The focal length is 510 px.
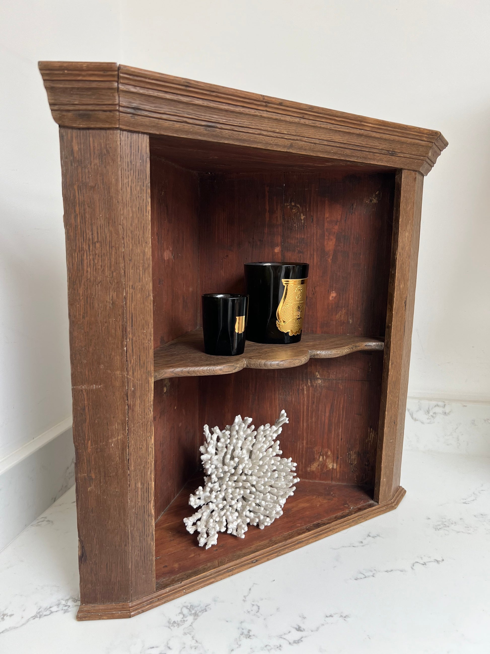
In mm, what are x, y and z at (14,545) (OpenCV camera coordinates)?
(-358, 339, 800)

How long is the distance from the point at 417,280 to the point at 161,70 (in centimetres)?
74

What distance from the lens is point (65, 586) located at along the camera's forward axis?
2.31ft

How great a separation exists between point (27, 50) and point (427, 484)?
1.08 m

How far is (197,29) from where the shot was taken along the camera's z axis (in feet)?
3.73

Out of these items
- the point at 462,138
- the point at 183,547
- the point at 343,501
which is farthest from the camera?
the point at 462,138

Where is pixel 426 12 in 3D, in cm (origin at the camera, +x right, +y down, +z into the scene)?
(37, -64, 105)

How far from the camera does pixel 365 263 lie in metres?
0.93

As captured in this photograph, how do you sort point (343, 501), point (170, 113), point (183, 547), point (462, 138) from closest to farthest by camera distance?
point (170, 113) → point (183, 547) → point (343, 501) → point (462, 138)

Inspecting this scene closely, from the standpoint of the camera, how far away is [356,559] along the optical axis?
774 millimetres

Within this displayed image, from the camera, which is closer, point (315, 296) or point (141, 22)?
point (315, 296)

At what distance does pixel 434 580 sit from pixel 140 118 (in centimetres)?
72

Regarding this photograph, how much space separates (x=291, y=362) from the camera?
2.43 feet

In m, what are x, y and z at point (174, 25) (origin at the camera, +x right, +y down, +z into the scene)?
(-0.16, -0.67, 1.14)

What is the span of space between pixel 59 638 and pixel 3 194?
2.11 ft

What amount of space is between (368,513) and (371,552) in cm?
10

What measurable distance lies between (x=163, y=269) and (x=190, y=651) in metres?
0.52

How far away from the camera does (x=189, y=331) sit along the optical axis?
0.95m

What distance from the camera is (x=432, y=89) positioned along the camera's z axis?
108 centimetres

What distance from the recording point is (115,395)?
602 millimetres

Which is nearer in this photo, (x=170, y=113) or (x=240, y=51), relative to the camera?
(x=170, y=113)

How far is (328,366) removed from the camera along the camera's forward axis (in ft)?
3.19

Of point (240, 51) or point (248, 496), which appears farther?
point (240, 51)
